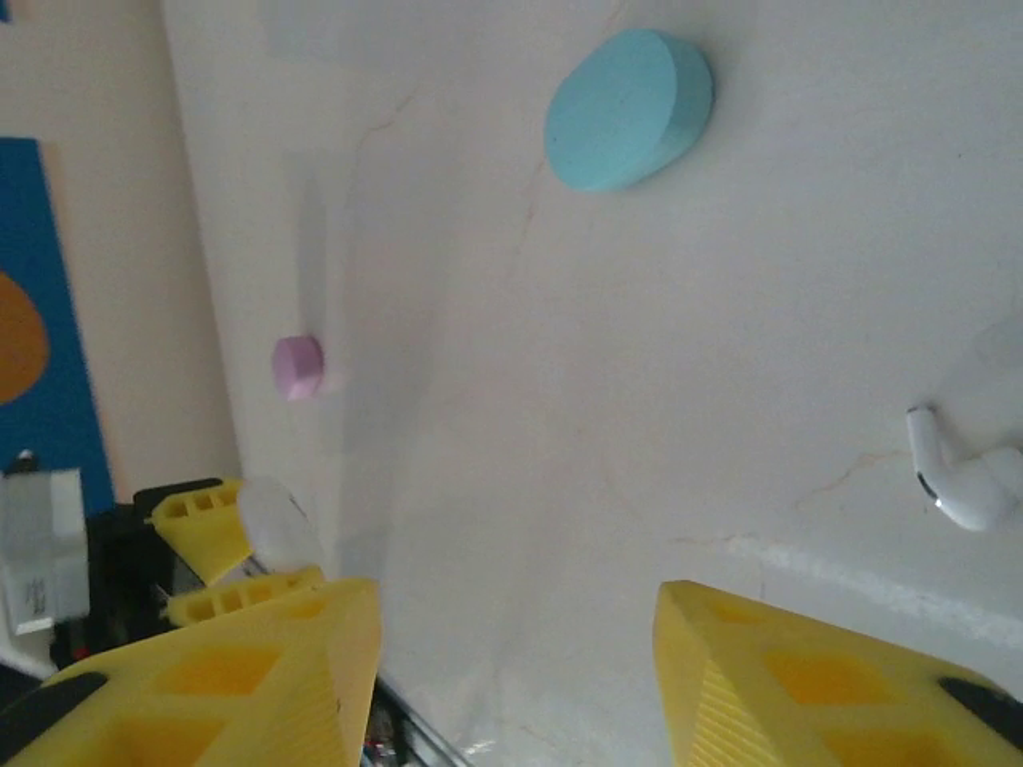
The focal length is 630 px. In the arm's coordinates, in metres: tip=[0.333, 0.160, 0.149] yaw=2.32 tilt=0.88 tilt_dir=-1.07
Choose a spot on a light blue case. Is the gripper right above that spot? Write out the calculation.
Light blue case: at (628, 109)
Going straight down, the gripper lands at: (877, 421)
Offset right in the picture ≈ -0.075 m
Offset up in the picture ≈ 0.089 m
Picture right, in the arm's axes = (cos(yaw), sin(yaw)) = (cos(2.32), sin(2.32)) = (-0.681, 0.732)
Picture up, in the arm's axes = (-sin(yaw), cos(yaw)) = (-0.732, -0.681)
Move = offset right × picture right + offset up × picture up = -0.075 × (-0.681, 0.732) + 0.089 × (-0.732, -0.681) = (-0.014, -0.116) m
New position = tip + move = (0.333, 0.160) + (-0.014, -0.116) = (0.319, 0.044) m
Length of the move = √((-0.014)² + (-0.116)²) = 0.117 m
Lined up (within 0.02 m)? 0.117 ≥ 0.02, so no
